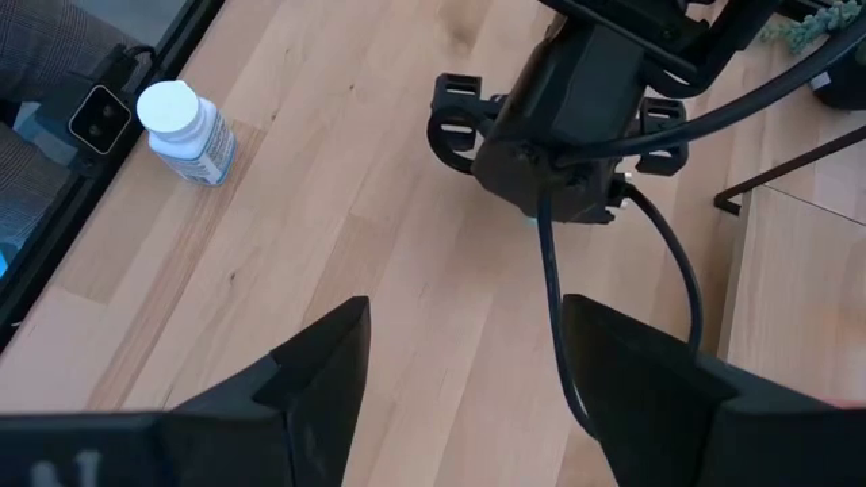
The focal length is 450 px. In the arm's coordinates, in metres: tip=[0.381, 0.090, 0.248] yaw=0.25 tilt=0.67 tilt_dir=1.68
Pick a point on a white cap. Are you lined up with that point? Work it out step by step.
White cap: pixel (167, 107)
Spot straight below the gripper: (407, 363)
Error right in the picture ≈ -0.173 m
Error up in the picture ≈ 0.163 m
Picture right, in the arm's axes = (cos(yaw), sin(yaw)) = (cos(0.25), sin(0.25)) = (0.969, 0.247)
Picture up, in the arm's axes = (-sin(yaw), cos(yaw)) = (-0.247, 0.969)
Move = error right × picture right + error up × picture up = -0.173 × (0.969, 0.247) + 0.163 × (-0.247, 0.969) = (-0.208, 0.115) m
Goal = tip + move = (0.381, 0.090) + (-0.208, 0.115) = (0.173, 0.205) m
Length of the move = √((-0.208)² + 0.115²) = 0.238 m
Lined up (within 0.02 m)? 0.238 ≥ 0.02, so no
